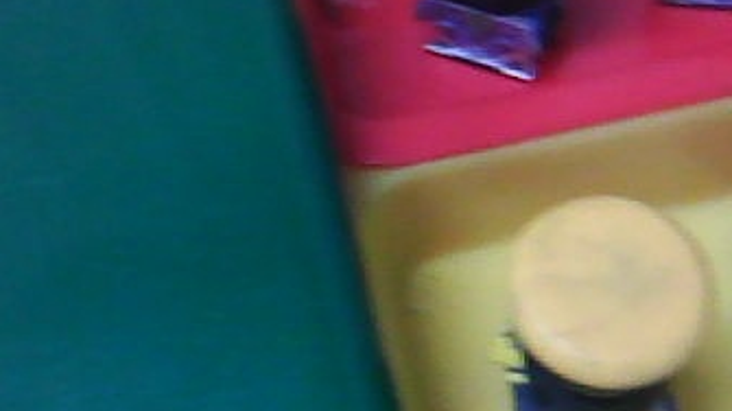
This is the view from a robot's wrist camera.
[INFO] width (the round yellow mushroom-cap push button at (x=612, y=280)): 4 centimeters
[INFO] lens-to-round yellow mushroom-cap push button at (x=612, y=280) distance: 20 centimeters
